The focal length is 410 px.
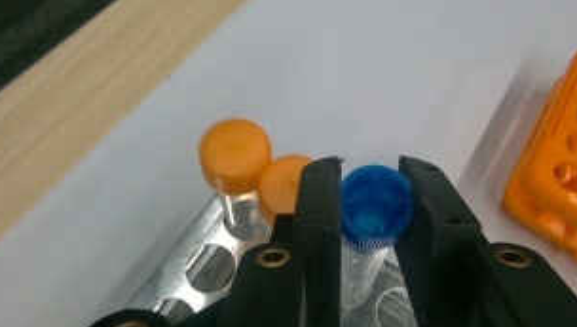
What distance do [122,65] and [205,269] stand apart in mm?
216

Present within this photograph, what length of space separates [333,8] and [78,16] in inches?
43.68

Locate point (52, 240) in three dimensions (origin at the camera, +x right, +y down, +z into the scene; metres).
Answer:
(-0.128, 0.042, 0.238)

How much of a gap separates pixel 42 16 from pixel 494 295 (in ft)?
4.593

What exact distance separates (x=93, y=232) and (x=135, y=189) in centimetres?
3.2

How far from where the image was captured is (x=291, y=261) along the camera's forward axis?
69mm

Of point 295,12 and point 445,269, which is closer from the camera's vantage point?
point 445,269

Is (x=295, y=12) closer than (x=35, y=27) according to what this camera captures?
Yes

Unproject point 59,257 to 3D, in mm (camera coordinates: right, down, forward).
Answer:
(-122, 51, 234)

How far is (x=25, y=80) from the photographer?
12.26 inches

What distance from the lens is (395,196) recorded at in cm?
9.2

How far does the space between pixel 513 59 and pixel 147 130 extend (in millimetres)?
269

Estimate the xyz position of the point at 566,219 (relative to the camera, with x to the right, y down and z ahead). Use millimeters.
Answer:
(147, 30, 203)

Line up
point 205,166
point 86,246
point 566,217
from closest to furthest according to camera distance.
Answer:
point 205,166 → point 566,217 → point 86,246

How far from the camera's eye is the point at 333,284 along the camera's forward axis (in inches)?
3.01

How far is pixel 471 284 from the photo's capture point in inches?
2.79

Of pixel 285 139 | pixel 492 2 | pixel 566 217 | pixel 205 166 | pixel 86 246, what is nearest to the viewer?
pixel 205 166

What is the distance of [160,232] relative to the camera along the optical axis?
24.0 centimetres

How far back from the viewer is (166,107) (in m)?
0.277

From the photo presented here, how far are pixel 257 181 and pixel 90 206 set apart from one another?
0.546 feet

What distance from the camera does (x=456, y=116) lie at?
27.6 cm

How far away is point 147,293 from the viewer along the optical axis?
153 mm
